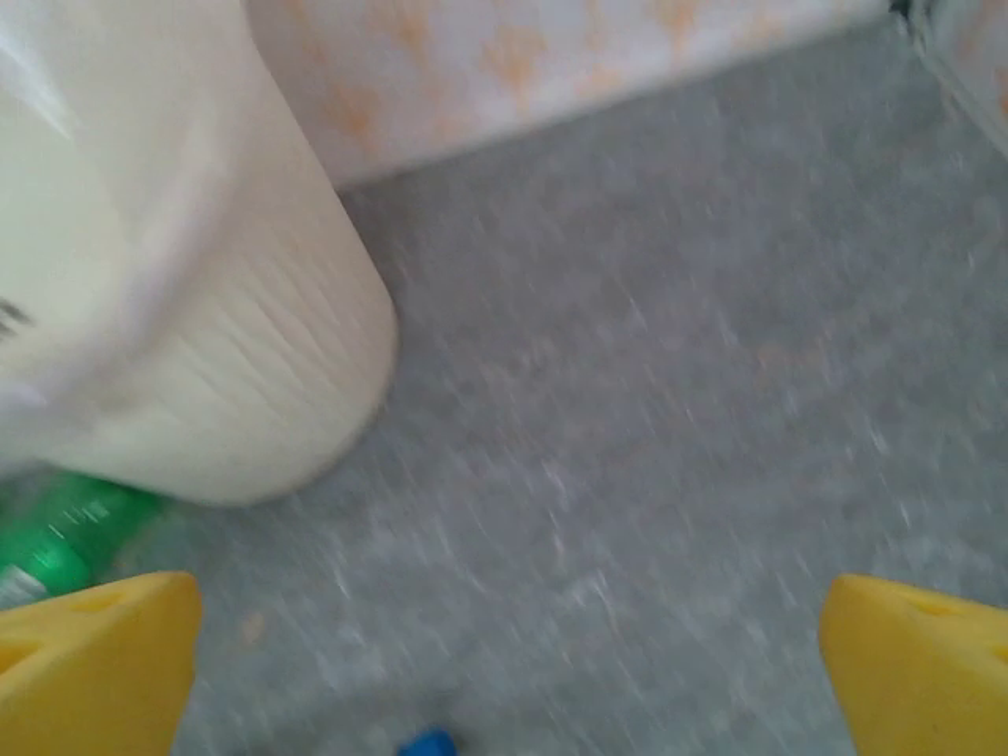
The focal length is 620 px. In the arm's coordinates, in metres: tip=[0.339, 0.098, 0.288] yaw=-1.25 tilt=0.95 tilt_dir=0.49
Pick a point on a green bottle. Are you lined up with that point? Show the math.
Green bottle: at (57, 550)
Spot straight below the gripper: (628, 666)
Gap right in the image ≈ -0.337 m
Gap up in the image ≈ 0.066 m
Image right, in the arm's axes = (cos(yaw), sin(yaw)) = (cos(-1.25), sin(-1.25)) = (0.315, -0.949)
Image up, in the arm's axes = (-sin(yaw), cos(yaw)) = (0.949, 0.315)
Move = gap right × image right + gap up × image up = -0.337 × (0.315, -0.949) + 0.066 × (0.949, 0.315) = (-0.044, 0.341) m
Target = tip + move = (0.339, 0.098) + (-0.044, 0.341) = (0.295, 0.439) m
Distance to move = √((-0.044)² + 0.341²) = 0.344 m
Lined up (within 0.02 m)? 0.344 ≥ 0.02, so no
